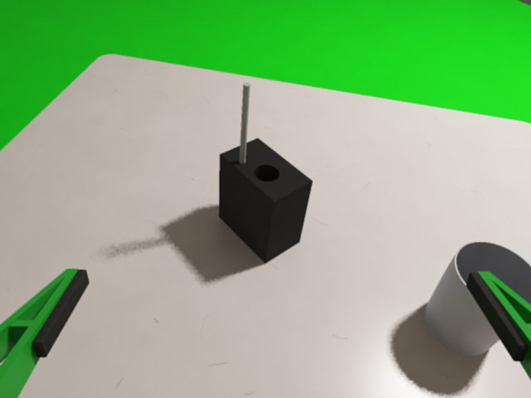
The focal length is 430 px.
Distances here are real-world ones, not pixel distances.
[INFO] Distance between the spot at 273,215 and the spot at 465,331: 15.1 cm
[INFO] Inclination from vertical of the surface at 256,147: 90 deg
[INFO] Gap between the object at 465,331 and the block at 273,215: 10.9 cm
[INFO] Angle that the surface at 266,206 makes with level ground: 90 deg
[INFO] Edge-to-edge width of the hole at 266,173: 1.9 cm
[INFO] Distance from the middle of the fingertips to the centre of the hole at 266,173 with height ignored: 17.9 cm
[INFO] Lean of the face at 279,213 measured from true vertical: 0 deg
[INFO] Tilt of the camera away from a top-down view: 46 deg
